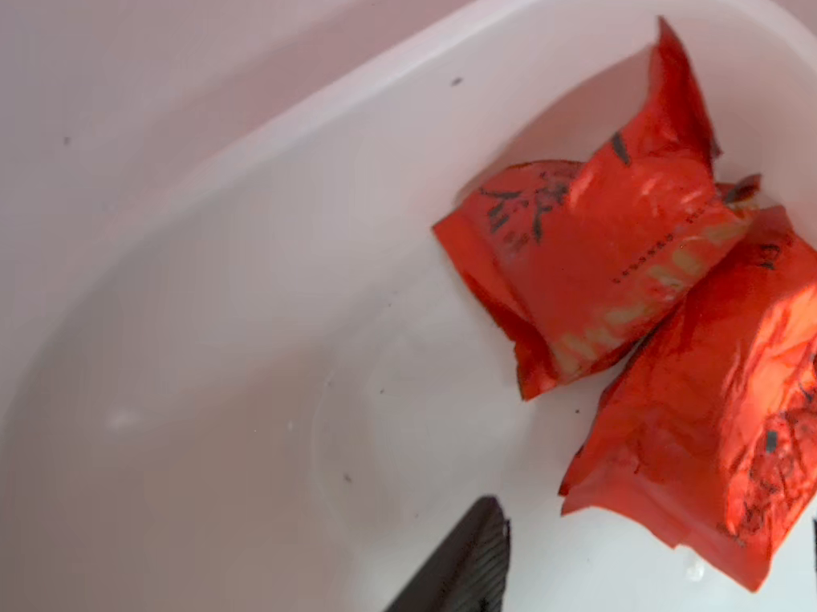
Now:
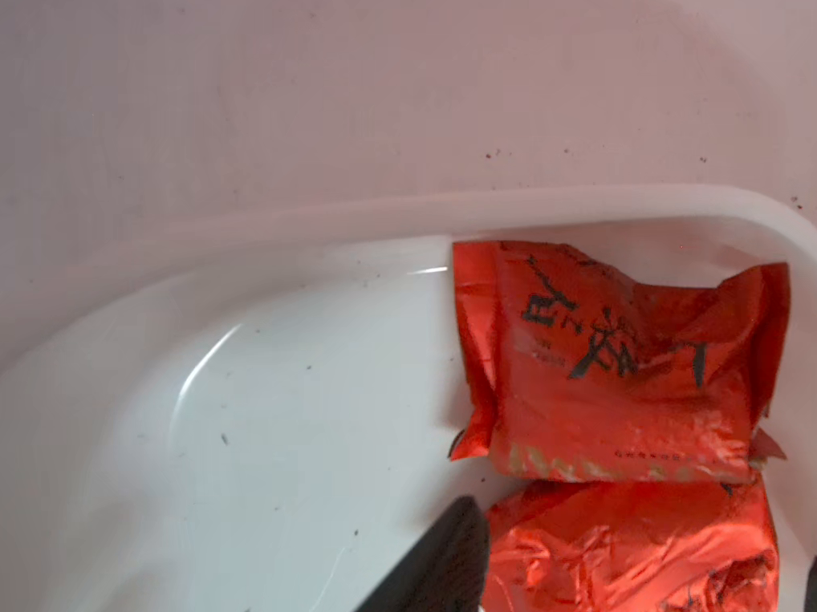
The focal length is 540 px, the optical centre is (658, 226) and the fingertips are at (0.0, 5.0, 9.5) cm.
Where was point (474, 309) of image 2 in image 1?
[474, 266]
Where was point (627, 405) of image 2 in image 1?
[590, 229]
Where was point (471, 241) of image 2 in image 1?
[444, 217]
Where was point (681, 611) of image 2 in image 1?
[805, 411]
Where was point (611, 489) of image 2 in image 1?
[662, 333]
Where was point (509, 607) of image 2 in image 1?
[653, 499]
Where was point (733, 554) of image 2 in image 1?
out of view
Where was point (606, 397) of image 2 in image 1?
[573, 238]
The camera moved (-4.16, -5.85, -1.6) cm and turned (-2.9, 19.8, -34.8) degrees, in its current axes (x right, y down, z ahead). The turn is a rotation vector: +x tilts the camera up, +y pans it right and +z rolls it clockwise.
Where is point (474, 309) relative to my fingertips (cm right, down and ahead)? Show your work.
Match in image 1: (474, 266)
Lens distortion: small
Without the rotation = (474, 266) rotated by (2.9, -19.8, 34.8) degrees = (261, 46)
Disparity in y = 46 − 309 = -263 px
Pixels from centre = 46 − 226 = -180 px
Depth = (focal length × move down − pixels from centre × move ahead) ÷ disparity = (540 × (-5.85) − (-180) × (-1.6)) ÷ (-263) = (-3159 − 288) ÷ (-263) = -3447 ÷ (-263) = 13.1 cm
Right of the camera = (x − centre x) × depth ÷ focal length = (474 − 658) × 13.1 ÷ 540 = -4.5 cm
Down from the camera = (y − centre y) × depth ÷ focal length = (309 − 226) × 13.1 ÷ 540 = 2.0 cm
Offset = (right, down, depth) − fingertips = (-4.5, 2.0, 13.1) − (0.0, 5.0, 9.5) = (-4.5, -3.0, 3.6) cm
Between the fingers? no
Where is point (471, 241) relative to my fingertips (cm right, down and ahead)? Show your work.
Match in image 1: (444, 217)
Lens distortion: small
Without the rotation = (444, 217) rotated by (2.9, -19.8, 34.8) degrees = (260, -27)
Disparity in y = -27 − 241 = -268 px
Pixels from centre = -27 − 226 = -253 px
Depth = (focal length × move down − pixels from centre × move ahead) ÷ disparity = (540 × (-5.85) − (-253) × (-1.6)) ÷ (-268) = (-3159 − 404.8) ÷ (-268) = -3563.8 ÷ (-268) = 13.3 cm
Right of the camera = (x − centre x) × depth ÷ focal length = (471 − 658) × 13.3 ÷ 540 = -4.6 cm
Down from the camera = (y − centre y) × depth ÷ focal length = (241 − 226) × 13.3 ÷ 540 = 0.4 cm
Offset = (right, down, depth) − fingertips = (-4.6, 0.4, 13.3) − (0.0, 5.0, 9.5) = (-4.6, -4.6, 3.8) cm
Between the fingers? no
